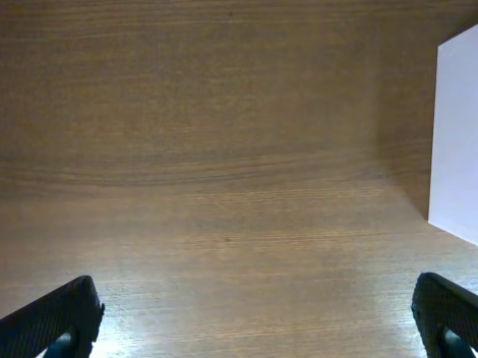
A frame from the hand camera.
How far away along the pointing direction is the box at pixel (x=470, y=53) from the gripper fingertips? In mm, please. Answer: 237 mm.
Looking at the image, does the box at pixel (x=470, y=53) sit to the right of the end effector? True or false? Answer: True.
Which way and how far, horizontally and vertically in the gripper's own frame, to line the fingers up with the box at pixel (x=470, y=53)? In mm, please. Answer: 185 mm right / 42 mm up.
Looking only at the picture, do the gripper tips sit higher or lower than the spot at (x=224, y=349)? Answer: Higher.
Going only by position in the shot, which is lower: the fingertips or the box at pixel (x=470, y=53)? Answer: The fingertips.
